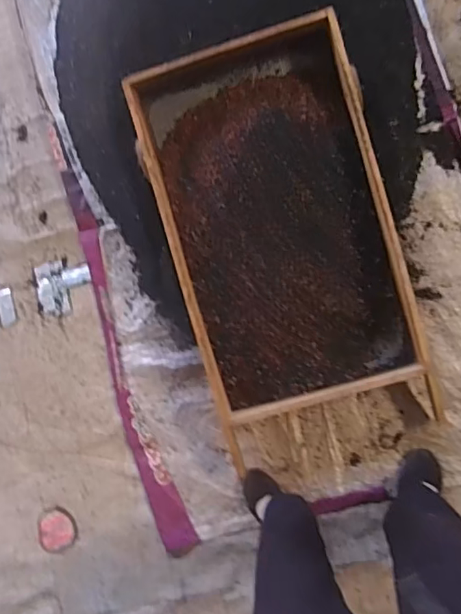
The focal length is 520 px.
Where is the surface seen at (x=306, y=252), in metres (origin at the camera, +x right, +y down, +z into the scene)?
(0.177, -0.126, 1.207)

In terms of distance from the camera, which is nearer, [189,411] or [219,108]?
[219,108]

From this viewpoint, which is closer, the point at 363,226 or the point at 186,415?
the point at 363,226

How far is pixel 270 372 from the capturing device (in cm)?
125.2

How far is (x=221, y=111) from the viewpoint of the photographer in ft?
3.941

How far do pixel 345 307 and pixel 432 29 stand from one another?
0.743 m

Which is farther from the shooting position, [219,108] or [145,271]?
[145,271]

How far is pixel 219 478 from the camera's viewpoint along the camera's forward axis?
1292 mm

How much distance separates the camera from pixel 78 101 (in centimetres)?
144.3

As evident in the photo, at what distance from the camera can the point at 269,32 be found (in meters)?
1.131

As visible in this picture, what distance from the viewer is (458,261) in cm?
124.5

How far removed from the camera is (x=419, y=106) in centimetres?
129.0

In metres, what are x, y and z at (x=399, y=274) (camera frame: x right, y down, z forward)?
(0.383, -0.073, 1.166)

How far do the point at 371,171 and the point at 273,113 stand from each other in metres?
0.258

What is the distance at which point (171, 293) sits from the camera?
1.350 meters

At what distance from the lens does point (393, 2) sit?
1266mm

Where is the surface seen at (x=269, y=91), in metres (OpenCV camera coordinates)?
(0.093, -0.507, 1.224)

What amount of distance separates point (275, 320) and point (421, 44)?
789 mm

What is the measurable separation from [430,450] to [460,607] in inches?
20.01

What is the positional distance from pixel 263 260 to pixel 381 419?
474 mm

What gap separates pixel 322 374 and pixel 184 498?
46.4 cm
